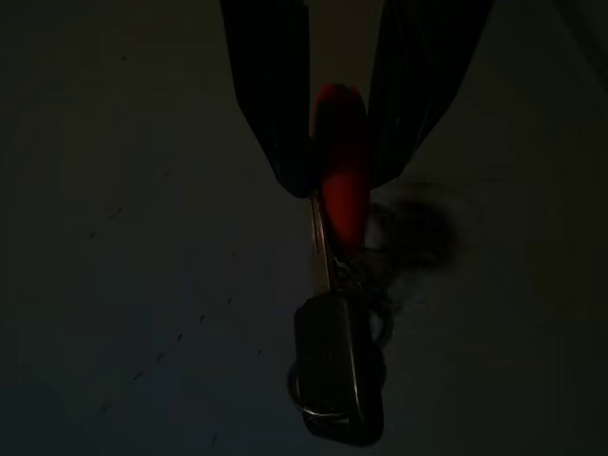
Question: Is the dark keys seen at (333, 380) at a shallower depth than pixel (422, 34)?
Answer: no

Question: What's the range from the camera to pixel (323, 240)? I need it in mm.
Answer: 90 mm or so.

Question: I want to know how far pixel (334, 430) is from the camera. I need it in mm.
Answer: The depth is 88 mm.

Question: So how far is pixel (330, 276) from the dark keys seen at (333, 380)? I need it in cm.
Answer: Approximately 2.3 cm.

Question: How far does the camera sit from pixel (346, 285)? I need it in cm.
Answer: Roughly 9.4 cm.

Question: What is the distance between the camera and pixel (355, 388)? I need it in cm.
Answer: Its depth is about 8.3 cm.

